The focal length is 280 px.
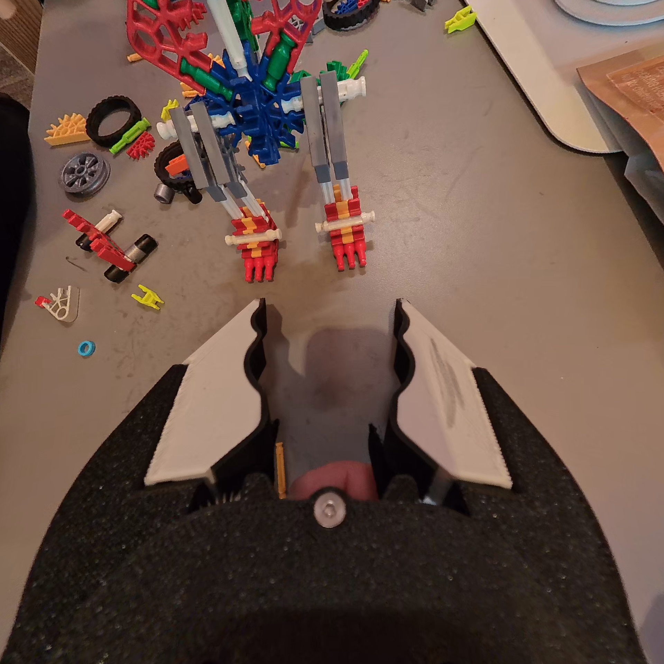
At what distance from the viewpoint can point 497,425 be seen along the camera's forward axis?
0.238 feet

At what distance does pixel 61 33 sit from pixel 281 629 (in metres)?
0.479

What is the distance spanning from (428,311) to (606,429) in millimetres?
93

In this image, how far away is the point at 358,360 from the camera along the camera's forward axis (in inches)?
5.90

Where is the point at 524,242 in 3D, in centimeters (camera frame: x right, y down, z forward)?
(10.4, -4.8, 15.0)

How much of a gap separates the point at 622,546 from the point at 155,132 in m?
0.368

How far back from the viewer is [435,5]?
20.2cm

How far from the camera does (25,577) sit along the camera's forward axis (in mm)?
149

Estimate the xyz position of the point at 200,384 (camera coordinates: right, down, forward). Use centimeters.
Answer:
(-3.9, 1.6, 8.4)

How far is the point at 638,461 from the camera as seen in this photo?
119 millimetres

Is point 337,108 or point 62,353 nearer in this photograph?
point 337,108

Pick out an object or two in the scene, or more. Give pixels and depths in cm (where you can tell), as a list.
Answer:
- grey table (467, 251): 15.5 cm
- blue ring (86, 348)

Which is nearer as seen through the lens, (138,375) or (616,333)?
(616,333)

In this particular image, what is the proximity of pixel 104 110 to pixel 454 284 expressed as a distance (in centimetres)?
30.7

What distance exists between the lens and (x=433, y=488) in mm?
66

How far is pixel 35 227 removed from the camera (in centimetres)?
21.3

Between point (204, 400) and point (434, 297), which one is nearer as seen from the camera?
point (204, 400)

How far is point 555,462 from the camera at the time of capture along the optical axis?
0.209ft
